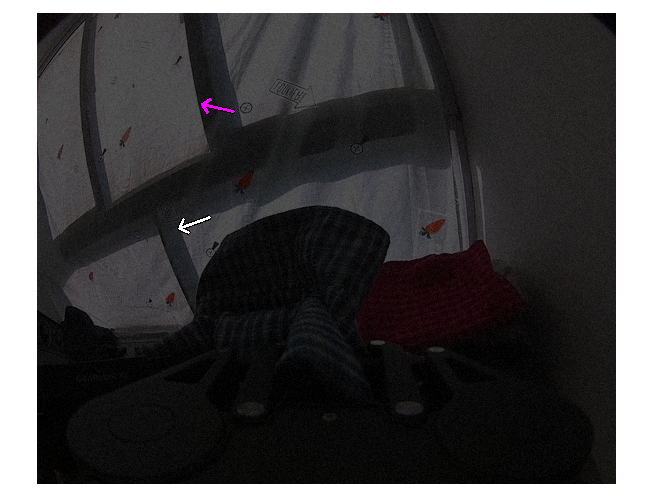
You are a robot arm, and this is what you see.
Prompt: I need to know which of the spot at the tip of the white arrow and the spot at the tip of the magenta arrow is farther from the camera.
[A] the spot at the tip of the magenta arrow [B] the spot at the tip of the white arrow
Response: B

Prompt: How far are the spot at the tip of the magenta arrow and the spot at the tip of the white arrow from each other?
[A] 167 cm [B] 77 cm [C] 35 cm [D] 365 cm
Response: C

